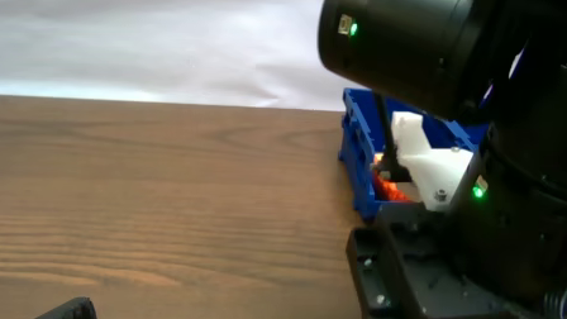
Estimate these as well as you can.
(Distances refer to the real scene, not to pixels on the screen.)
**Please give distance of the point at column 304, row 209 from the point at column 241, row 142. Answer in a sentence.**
From the point at column 304, row 209 to the point at column 241, row 142 it is 6.0 in.

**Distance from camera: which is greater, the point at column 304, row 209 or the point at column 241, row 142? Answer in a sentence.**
Of the point at column 304, row 209 and the point at column 241, row 142, the camera is farther from the point at column 241, row 142.

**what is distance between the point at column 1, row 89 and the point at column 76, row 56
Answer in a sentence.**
As the crow flies, the point at column 1, row 89 to the point at column 76, row 56 is 5.0 in.

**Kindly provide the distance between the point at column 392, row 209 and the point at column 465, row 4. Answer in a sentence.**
The point at column 465, row 4 lies at a distance from the point at column 392, row 209 of about 4.1 in.

